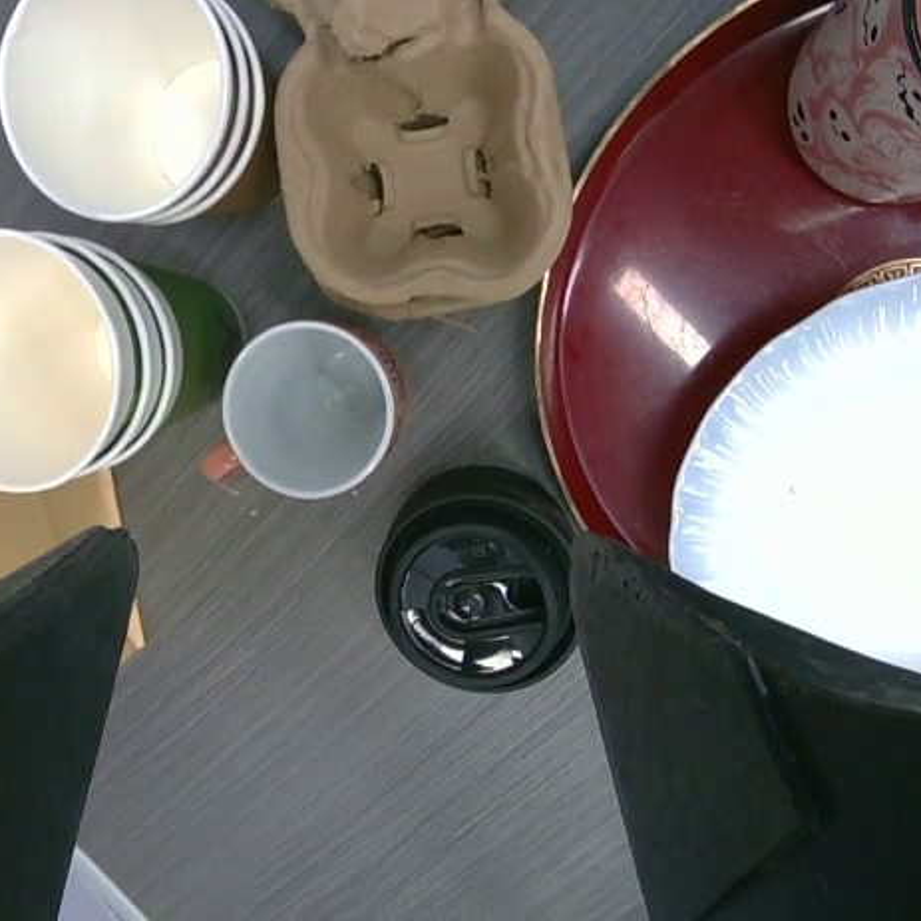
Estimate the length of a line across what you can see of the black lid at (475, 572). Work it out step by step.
True size ≈ 9.5 cm
Edges: (475, 468), (475, 689)
Size in pixels = 689 - 468 = 221 px
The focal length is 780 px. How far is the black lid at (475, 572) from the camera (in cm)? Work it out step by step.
Distance from the camera = focal length · true size / size in pixels = 780 · 9.5 / 221 = 33.5 cm
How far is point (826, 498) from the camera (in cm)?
32.7
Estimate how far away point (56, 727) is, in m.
0.11
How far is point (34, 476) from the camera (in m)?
0.27
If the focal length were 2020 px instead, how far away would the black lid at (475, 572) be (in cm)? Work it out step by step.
Distance from the camera = focal length · true size / size in pixels = 2020 · 9.5 / 221 = 86.8 cm
